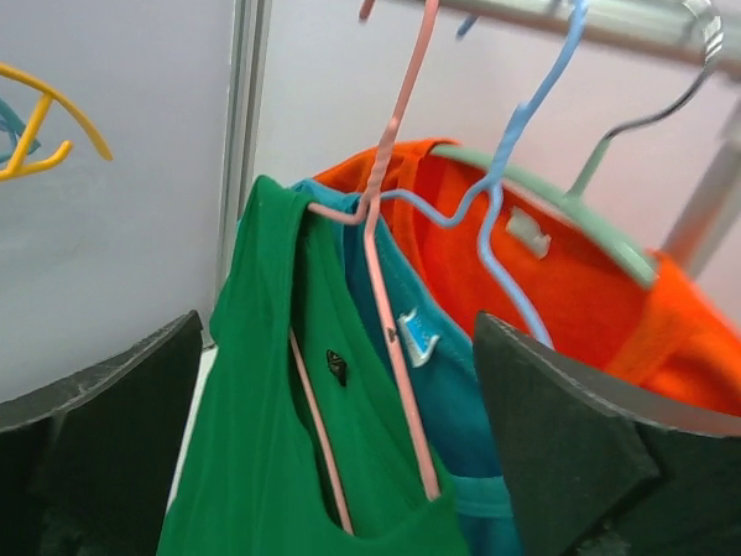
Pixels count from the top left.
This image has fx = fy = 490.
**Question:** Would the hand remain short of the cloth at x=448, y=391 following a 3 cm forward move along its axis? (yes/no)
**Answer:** no

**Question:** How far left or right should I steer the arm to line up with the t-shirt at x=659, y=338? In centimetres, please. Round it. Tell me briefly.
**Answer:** Measured left/right from the fingertips, the t-shirt at x=659, y=338 sits 12 cm right.

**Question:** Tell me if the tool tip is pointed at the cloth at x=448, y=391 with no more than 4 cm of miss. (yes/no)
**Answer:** no

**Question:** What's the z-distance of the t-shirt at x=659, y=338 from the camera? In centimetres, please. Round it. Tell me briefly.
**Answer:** The z-distance from the camera to the t-shirt at x=659, y=338 is 18 cm.

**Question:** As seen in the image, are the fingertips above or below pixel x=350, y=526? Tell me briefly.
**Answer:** The fingertips appear above pixel x=350, y=526 in the image.

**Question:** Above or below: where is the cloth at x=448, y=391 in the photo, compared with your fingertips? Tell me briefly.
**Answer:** The cloth at x=448, y=391 appears below the fingertips in the photo.

